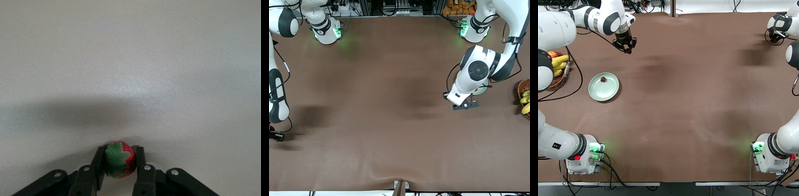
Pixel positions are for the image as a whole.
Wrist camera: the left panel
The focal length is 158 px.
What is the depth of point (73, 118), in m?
0.160
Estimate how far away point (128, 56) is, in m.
0.168
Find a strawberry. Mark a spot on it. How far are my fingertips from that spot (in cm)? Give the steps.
Where the fingertips would meet: pixel (121, 156), depth ≈ 16.4 cm
Strawberry: pixel (119, 159), depth ≈ 13.7 cm
Forward = object depth - fingertip depth = 13.7 - 16.4 = -2.7 cm
Right of the fingertips ≈ 0.0 cm
Down from the fingertips ≈ -0.7 cm
Distance = √(forward² + right² + down²) = √((-2.7)² + 0.0² + (-0.7)²) = 2.8 cm
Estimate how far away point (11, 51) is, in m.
0.156
